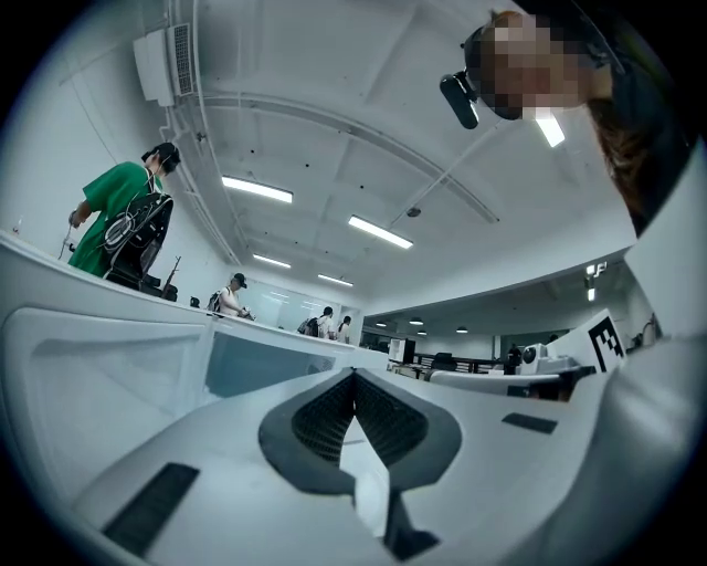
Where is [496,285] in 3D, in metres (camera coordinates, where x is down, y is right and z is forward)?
(0.007, 2.233, 2.163)

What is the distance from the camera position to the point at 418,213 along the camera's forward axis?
225.6 cm

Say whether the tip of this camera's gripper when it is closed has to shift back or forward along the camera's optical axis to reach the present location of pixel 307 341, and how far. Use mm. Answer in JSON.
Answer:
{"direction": "forward", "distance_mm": 248}

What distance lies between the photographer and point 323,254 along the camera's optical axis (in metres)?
5.464

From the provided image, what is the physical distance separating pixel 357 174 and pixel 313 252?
3324 millimetres

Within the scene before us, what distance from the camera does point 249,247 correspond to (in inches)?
217.45

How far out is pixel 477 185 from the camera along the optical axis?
6.415ft

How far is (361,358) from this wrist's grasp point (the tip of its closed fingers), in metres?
0.305

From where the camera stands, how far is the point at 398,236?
2799mm

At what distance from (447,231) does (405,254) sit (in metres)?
1.339

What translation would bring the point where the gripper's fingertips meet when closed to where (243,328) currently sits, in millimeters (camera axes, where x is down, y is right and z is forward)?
(35, -233, 184)

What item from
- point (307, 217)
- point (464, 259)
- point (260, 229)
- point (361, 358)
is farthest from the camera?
point (260, 229)

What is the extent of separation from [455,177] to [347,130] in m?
1.671

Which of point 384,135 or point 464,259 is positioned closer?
point 384,135

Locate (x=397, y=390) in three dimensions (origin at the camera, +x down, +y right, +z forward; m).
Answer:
(0.054, 0.022, 0.075)

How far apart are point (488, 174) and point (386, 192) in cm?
175.4

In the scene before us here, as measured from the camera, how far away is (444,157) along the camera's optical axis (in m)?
1.782

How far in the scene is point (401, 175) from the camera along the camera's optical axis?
243.1cm

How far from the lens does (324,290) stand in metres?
5.699

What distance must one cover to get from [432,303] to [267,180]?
4.382 m

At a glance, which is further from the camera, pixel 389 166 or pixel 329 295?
pixel 329 295

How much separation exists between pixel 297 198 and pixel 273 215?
3.541ft

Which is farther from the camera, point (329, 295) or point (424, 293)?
point (329, 295)

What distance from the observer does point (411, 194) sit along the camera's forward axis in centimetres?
273.1

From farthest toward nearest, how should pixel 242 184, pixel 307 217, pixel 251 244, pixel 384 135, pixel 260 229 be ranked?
pixel 251 244 → pixel 260 229 → pixel 307 217 → pixel 242 184 → pixel 384 135

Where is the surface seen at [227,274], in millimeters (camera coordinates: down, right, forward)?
(-382, -4607, 5121)

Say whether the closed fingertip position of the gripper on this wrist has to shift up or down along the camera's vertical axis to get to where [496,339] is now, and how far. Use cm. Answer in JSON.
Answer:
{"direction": "down", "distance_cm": 128.2}
